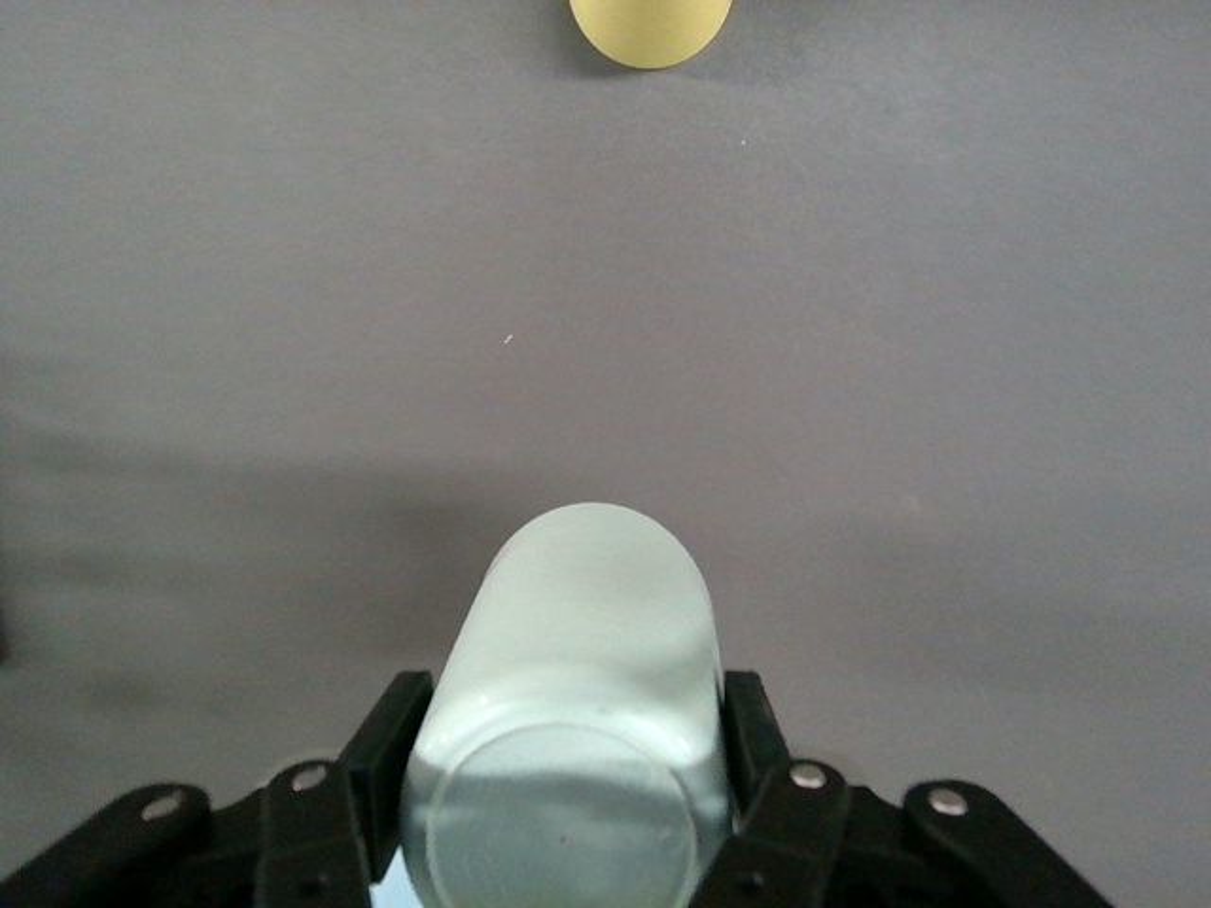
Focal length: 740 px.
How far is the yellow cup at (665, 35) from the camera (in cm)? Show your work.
Real size ≈ 6.1 cm
Opposite edges: (583, 35), (716, 35)
Size in the image = 716 − 583 = 133 px
Depth = focal length × real size / size in the image = 740 × 6.1 / 133 = 33.9 cm
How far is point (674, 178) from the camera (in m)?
0.358
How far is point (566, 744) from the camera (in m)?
0.116
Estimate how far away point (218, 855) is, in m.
0.103
